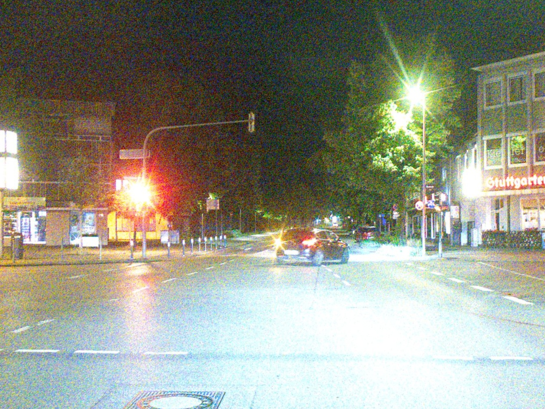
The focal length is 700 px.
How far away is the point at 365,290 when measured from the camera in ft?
54.7

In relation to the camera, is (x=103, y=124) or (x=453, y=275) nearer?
(x=453, y=275)

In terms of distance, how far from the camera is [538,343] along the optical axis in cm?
920

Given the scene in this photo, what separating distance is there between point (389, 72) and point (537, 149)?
9697mm

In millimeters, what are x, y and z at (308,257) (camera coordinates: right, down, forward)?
(1391, 1942, 27147)

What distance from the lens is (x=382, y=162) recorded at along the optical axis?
38473mm

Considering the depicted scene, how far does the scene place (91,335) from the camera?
32.3ft

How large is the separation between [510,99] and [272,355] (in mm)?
34095

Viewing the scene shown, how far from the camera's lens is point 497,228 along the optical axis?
1753 inches

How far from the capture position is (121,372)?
7373mm

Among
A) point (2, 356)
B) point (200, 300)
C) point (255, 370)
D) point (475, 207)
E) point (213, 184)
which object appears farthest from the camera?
point (213, 184)

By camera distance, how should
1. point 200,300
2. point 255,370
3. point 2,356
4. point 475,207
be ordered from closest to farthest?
point 255,370, point 2,356, point 200,300, point 475,207

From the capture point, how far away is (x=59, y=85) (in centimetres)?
5892

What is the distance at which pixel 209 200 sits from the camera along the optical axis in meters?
56.1

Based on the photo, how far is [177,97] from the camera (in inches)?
2435

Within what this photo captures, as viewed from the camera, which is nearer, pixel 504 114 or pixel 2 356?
pixel 2 356

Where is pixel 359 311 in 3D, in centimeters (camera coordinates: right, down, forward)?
(157, 183, 1260)

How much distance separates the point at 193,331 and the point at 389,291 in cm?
743

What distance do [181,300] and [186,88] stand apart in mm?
49950

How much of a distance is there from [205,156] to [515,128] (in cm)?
2744

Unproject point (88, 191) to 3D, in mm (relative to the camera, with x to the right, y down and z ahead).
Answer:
(-9240, -626, 36305)

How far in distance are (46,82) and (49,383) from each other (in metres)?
55.5

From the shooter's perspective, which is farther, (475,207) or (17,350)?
(475,207)
